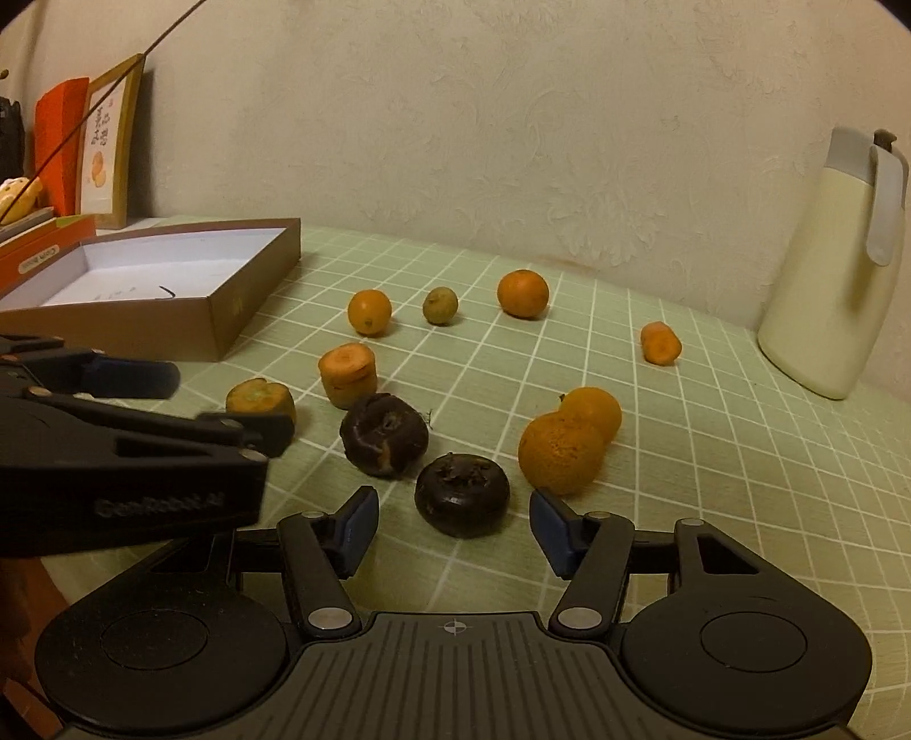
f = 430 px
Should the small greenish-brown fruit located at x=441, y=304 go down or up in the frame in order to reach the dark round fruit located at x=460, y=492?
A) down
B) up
A

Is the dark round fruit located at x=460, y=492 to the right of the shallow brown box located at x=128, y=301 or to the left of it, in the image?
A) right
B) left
A

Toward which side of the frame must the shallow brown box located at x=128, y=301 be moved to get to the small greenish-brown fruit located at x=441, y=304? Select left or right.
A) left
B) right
B

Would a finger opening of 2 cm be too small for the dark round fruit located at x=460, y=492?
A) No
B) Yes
B

